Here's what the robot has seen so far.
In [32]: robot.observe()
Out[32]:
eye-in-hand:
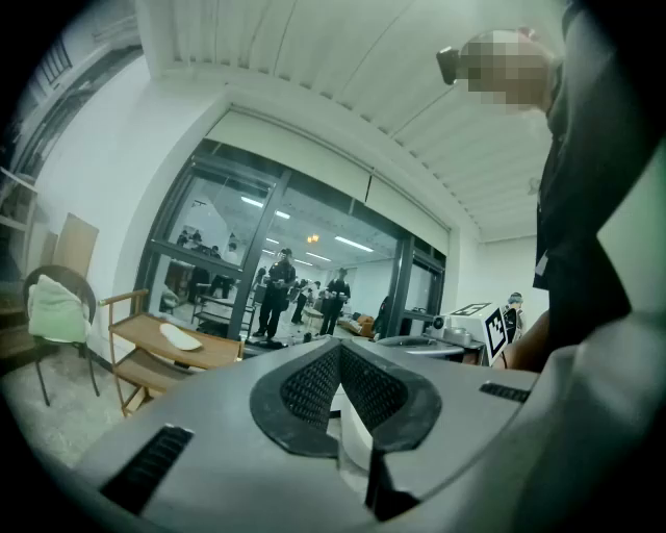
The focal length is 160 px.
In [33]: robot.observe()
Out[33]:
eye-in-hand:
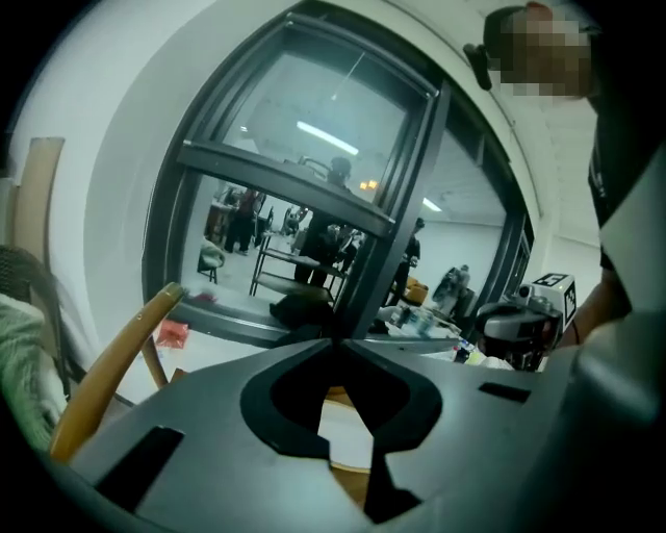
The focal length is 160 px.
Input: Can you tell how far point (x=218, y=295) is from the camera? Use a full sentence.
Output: The distance from the camera to point (x=218, y=295) is 0.79 m.
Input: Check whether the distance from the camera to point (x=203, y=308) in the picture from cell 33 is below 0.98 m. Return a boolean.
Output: True
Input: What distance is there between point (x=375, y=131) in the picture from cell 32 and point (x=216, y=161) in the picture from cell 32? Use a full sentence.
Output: Taking depth into account, point (x=375, y=131) in the picture from cell 32 and point (x=216, y=161) in the picture from cell 32 are 1.64 m apart.
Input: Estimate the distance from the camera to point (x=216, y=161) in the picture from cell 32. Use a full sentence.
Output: The depth of point (x=216, y=161) in the picture from cell 32 is 1.06 m.
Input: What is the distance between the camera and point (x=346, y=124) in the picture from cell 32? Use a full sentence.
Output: As far as I can tell, point (x=346, y=124) in the picture from cell 32 is 1.31 m from the camera.
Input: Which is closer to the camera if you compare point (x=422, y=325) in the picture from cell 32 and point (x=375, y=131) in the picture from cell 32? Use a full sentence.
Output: Checking point (x=422, y=325) in the picture from cell 32 against point (x=375, y=131) in the picture from cell 32, the one with less depth is point (x=375, y=131) in the picture from cell 32.
